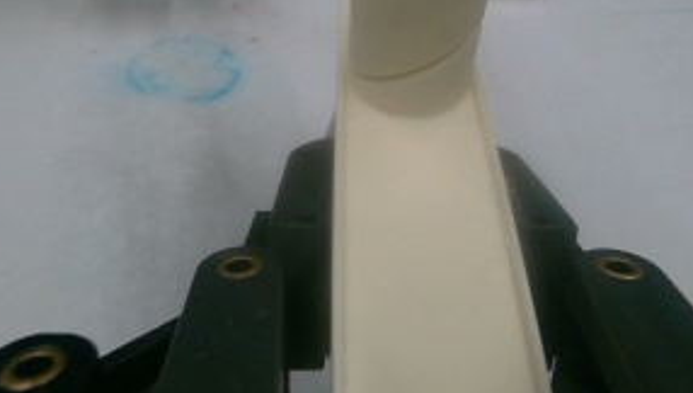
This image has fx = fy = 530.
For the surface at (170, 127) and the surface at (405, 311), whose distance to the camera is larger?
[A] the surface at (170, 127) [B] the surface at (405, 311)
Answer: A
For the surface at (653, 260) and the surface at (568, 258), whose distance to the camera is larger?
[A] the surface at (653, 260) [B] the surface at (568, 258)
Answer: A
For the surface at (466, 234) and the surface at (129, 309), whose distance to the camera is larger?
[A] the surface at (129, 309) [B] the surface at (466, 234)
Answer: A
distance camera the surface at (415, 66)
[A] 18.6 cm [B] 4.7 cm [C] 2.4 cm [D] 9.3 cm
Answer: D
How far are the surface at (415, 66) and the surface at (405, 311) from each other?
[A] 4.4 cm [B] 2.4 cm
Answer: A
